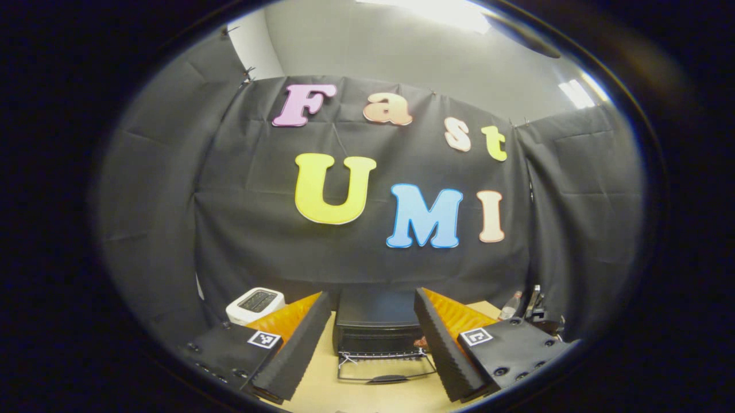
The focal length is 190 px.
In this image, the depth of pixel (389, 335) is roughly 484 millimeters.
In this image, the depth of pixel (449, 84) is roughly 925 millimeters.
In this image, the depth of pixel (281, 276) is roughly 682 millimeters.
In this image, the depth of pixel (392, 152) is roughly 799 millimeters.
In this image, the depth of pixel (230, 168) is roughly 664 millimeters.
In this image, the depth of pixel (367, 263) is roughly 749 millimeters.
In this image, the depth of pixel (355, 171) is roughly 762 millimeters.
